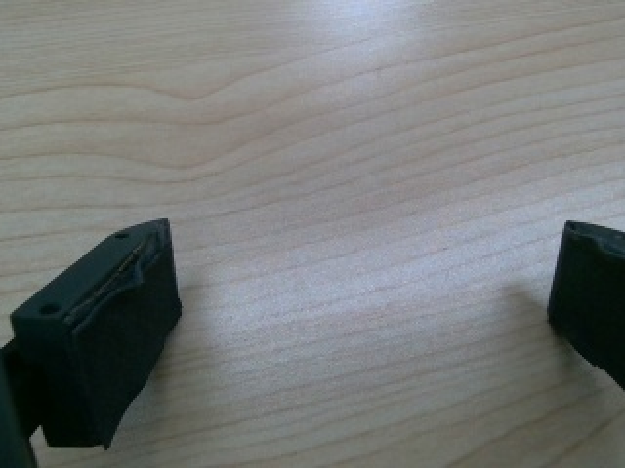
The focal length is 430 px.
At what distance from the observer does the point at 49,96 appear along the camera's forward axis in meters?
0.13

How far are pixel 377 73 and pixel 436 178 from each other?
0.04 meters

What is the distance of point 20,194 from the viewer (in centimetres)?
11.4

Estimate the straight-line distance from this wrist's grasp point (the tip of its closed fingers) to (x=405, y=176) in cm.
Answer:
2.7

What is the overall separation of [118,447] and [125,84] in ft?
0.33

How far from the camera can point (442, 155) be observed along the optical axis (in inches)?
4.59

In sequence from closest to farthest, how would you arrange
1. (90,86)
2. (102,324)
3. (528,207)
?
(102,324) → (528,207) → (90,86)

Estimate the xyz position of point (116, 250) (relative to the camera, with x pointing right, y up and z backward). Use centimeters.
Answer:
(-3.4, -0.3, -7.3)

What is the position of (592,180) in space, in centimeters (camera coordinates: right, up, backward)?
(7.5, 1.4, -11.2)

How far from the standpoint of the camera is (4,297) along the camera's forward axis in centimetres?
10.2

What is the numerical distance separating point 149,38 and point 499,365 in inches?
5.54

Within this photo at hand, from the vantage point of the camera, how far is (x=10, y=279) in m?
0.10

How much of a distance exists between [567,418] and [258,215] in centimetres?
8.3

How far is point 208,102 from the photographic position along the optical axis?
12.7 cm

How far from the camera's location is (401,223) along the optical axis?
0.11m

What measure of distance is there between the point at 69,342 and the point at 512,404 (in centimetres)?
8.4

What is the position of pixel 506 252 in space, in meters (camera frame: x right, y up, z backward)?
(0.048, -0.005, -0.104)

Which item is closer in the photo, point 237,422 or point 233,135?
point 237,422

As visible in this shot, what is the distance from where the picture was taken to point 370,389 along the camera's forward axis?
3.58 inches

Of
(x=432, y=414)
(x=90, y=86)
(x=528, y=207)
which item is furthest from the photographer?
(x=90, y=86)

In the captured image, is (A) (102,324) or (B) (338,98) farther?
(B) (338,98)

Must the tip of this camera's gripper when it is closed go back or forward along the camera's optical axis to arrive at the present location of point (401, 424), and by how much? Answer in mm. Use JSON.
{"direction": "back", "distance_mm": 26}

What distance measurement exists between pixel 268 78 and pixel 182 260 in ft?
0.20

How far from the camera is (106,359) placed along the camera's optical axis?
0.06 meters

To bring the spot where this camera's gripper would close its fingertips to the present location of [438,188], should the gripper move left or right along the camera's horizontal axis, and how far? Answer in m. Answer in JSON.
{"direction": "right", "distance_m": 0.022}

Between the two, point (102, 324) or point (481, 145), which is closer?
point (102, 324)

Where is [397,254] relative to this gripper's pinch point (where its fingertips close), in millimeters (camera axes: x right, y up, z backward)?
(9, 2, 9)
